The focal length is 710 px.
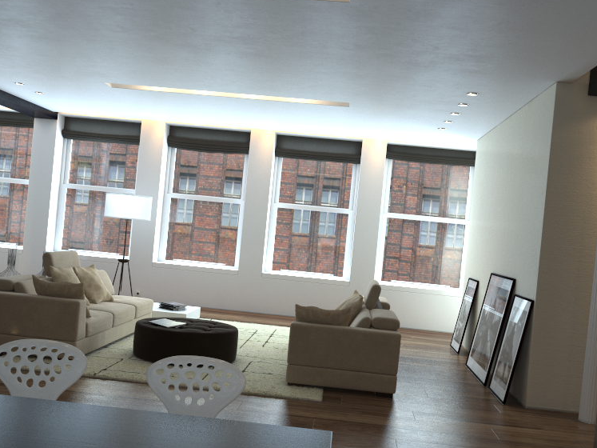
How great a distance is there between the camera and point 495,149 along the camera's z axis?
901 cm

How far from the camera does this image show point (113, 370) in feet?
20.9

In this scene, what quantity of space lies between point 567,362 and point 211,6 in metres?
4.37

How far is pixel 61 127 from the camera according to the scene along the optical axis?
12132mm

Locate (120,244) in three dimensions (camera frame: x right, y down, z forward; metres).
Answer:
(-3.06, 0.35, 12.19)

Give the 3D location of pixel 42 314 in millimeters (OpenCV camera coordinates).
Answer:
(-2361, 831, 6550)

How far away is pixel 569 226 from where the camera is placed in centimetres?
645

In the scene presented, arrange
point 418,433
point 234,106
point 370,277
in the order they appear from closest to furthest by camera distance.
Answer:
point 418,433, point 234,106, point 370,277

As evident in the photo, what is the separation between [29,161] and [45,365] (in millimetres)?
10089

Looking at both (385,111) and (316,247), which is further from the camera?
(316,247)

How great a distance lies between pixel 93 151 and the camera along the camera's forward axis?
1229 cm

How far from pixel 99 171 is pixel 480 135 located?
6423mm

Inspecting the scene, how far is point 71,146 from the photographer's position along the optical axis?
12.3 m

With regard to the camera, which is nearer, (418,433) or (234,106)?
(418,433)

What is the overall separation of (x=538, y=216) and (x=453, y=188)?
5.21 metres

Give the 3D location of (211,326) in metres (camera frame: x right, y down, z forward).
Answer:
(-0.91, 1.06, 7.36)

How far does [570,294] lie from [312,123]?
5014 mm

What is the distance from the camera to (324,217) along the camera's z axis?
1194cm

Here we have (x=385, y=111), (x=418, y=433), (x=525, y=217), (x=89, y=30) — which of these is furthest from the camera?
(x=385, y=111)

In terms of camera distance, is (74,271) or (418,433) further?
(74,271)

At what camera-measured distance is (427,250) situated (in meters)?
11.8

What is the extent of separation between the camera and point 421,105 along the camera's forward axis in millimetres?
8204

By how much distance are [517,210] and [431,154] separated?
4.40 meters
